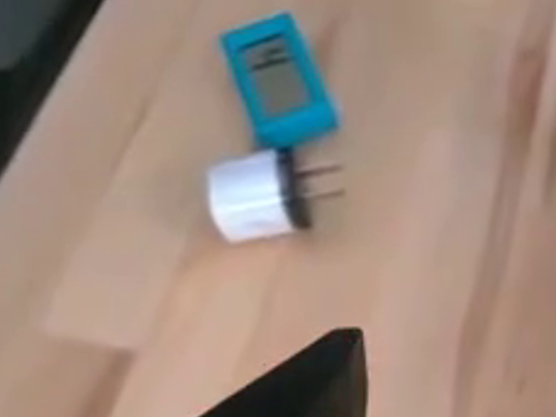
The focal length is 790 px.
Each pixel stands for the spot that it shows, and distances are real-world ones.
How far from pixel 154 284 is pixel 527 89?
0.18 meters

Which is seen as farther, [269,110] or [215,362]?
[269,110]

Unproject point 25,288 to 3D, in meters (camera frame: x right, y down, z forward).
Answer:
(-0.098, 0.033, 0.354)

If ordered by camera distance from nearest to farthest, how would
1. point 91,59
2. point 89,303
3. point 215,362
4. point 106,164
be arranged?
point 215,362
point 89,303
point 106,164
point 91,59

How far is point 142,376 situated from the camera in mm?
320

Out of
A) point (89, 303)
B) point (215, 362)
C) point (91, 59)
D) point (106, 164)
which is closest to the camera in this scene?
point (215, 362)

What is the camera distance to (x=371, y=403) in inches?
11.44

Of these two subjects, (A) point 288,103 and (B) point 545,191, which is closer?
(B) point 545,191

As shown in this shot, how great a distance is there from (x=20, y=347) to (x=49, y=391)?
0.079 feet

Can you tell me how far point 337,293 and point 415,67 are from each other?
4.67 inches

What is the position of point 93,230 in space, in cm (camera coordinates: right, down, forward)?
(-7.4, 0.9, 36.2)

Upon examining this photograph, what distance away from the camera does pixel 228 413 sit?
0.265 feet

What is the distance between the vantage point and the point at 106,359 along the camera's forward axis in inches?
12.92

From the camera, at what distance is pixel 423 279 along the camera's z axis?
31.1 centimetres

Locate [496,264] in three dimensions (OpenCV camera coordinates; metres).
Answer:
(0.087, 0.022, 0.306)

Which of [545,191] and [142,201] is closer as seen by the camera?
[545,191]

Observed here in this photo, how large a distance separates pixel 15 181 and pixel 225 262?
0.358ft

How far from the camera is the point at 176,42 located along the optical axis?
40.9 centimetres

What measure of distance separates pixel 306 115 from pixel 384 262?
75 mm

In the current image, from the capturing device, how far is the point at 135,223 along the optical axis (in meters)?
0.36

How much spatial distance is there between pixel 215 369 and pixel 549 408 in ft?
0.42

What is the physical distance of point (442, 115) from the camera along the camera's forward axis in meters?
0.35

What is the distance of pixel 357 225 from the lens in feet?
1.09
